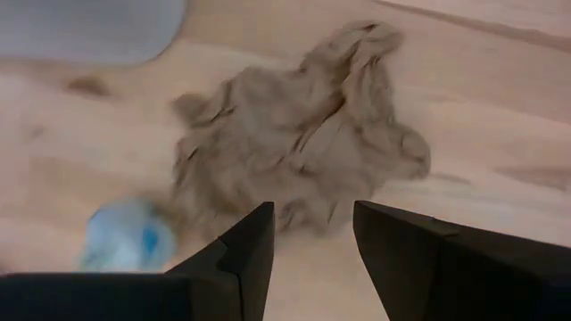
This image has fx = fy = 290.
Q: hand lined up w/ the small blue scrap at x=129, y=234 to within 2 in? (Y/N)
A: N
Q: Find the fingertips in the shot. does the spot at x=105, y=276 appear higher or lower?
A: The spot at x=105, y=276 is lower in the shot.
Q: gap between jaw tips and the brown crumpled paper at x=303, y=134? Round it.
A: Something like 7 cm.
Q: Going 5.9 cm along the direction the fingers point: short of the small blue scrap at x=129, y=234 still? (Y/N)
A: N
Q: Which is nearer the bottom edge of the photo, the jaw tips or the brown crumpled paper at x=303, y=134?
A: The jaw tips are nearer the bottom of the photo than the brown crumpled paper at x=303, y=134.
